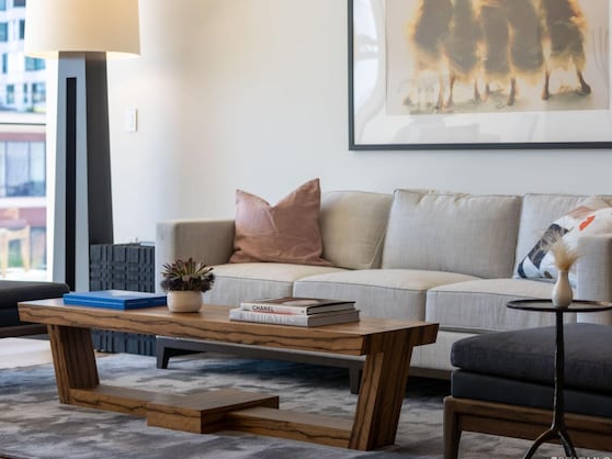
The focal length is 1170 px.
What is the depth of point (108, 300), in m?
4.102
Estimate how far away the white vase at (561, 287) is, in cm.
260.2
